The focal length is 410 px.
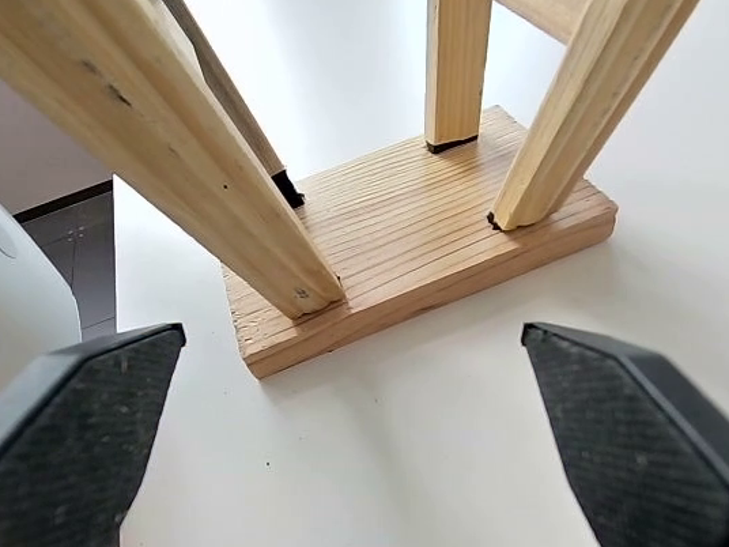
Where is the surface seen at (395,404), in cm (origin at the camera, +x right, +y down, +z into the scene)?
(1.6, 6.9, 21.3)

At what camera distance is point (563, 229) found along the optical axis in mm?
231

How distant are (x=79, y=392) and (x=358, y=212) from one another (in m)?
0.220

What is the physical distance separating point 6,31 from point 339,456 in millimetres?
193

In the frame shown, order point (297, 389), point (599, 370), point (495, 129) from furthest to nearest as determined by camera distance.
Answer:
point (495, 129)
point (297, 389)
point (599, 370)

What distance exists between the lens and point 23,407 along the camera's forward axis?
0.188ft

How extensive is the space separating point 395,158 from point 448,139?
3.8cm

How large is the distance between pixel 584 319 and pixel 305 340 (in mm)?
153

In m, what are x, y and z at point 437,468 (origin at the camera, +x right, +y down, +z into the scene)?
(0.035, 0.093, 0.190)

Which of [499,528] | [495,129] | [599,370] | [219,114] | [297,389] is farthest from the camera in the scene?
[495,129]

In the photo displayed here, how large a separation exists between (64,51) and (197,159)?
4.1 cm

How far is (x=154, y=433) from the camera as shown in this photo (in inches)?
3.38

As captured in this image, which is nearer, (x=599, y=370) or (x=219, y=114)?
(x=599, y=370)

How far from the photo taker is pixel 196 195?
0.472ft

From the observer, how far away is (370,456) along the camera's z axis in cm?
19.9

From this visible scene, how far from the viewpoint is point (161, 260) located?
1.062 feet

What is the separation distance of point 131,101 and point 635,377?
0.130m

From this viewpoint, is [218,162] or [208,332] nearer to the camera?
[218,162]

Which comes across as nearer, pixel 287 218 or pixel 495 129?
pixel 287 218

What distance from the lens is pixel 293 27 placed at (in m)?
0.532

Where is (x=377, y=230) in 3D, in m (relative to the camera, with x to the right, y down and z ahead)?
(0.008, -0.026, 0.258)

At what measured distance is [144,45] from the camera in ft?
0.356

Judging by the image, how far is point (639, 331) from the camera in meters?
0.213
